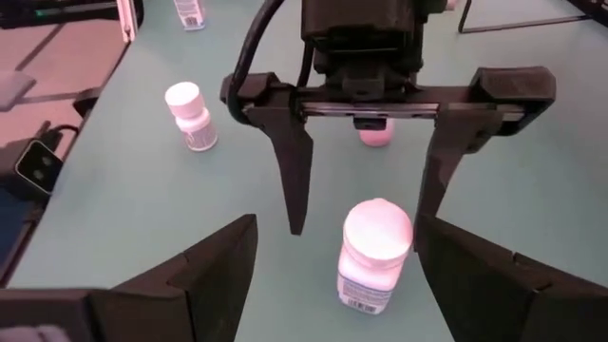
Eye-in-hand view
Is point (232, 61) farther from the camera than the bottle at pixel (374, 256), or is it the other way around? point (232, 61)
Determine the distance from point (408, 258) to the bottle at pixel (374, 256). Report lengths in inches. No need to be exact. about 4 inches
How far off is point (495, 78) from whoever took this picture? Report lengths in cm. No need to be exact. about 15 centimeters
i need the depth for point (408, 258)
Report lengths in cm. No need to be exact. about 25 centimeters
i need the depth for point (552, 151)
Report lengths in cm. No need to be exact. about 31 centimeters
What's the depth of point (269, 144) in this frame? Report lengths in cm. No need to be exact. about 34 centimeters
